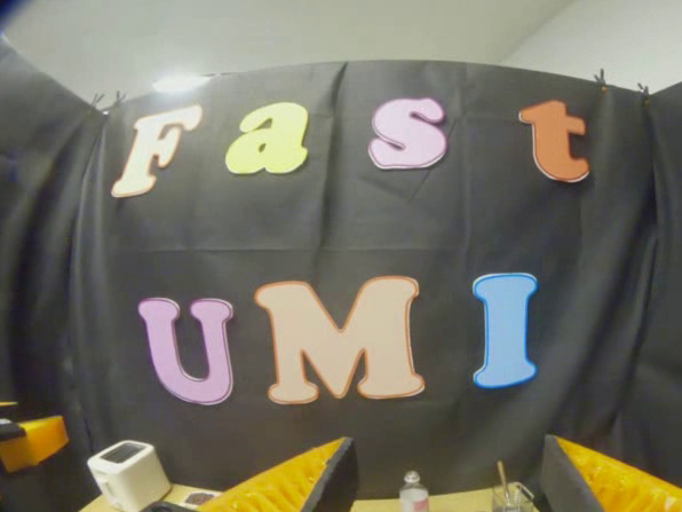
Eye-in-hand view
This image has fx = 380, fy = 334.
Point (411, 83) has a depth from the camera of 91.0 centimeters.
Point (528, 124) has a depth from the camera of 83.9 centimeters.
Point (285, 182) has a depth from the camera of 88.3 centimeters.
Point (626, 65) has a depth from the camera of 94.2 centimeters.
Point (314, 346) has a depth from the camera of 81.8 centimeters.
